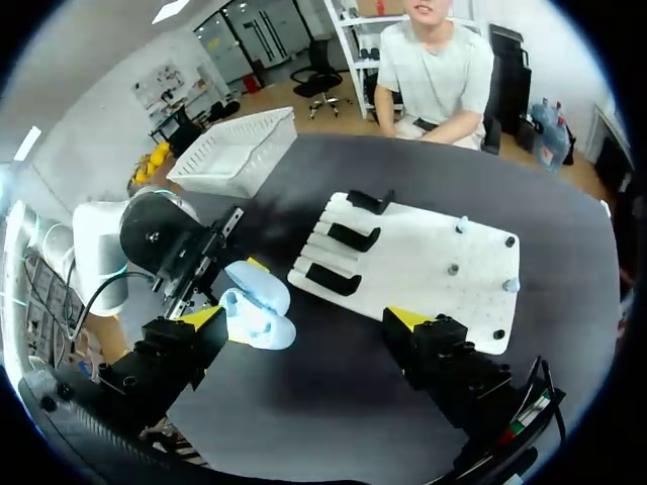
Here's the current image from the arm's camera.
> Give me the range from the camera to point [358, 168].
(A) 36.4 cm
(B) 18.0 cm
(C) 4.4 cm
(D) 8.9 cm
(A) 36.4 cm
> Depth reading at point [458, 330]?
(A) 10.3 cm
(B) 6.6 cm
(B) 6.6 cm
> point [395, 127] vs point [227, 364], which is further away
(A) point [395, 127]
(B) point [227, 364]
(A) point [395, 127]
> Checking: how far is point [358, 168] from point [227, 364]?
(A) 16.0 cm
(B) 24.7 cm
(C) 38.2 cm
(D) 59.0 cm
(C) 38.2 cm
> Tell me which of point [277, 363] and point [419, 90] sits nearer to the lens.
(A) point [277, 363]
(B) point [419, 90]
(A) point [277, 363]
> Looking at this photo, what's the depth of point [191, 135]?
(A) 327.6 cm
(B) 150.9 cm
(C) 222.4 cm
(C) 222.4 cm
